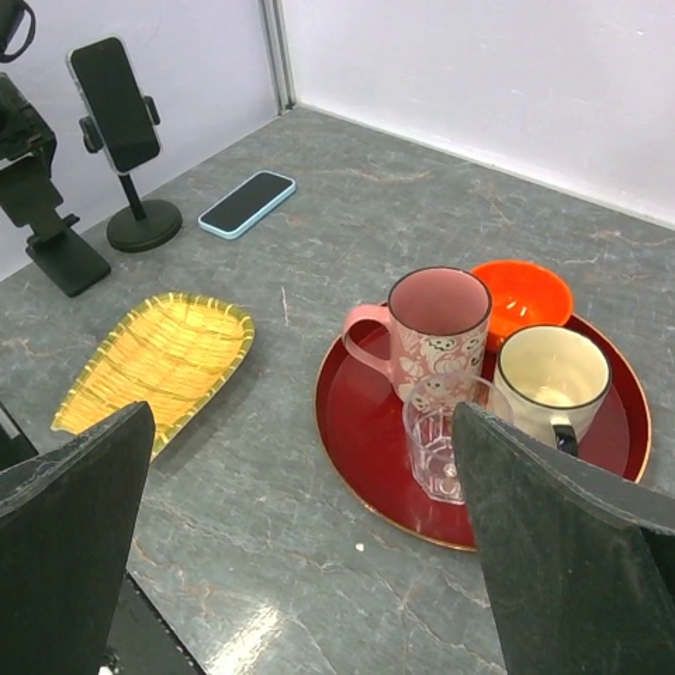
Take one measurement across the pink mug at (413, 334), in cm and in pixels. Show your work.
Real size ~ 13.2 cm
Opposite edges: (351, 355), (491, 308)
Size in pixels = sqrt((491 - 351)**2 + (355 - 308)**2) = 148 px
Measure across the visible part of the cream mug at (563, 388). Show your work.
Real size ~ 8.5 cm
Opposite edges: (498, 357), (599, 406)
Size in pixels = sqrt((599 - 498)**2 + (406 - 357)**2) = 112 px
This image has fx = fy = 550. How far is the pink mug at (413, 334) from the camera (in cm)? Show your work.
Distance = focal length * real size / size in pixels = 550 * 13.2 / 148 = 49.1 cm
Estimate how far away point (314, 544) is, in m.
0.467
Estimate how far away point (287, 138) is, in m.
0.954
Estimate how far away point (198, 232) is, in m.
0.798
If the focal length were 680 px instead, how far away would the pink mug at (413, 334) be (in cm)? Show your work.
Distance = focal length * real size / size in pixels = 680 * 13.2 / 148 = 60.6 cm
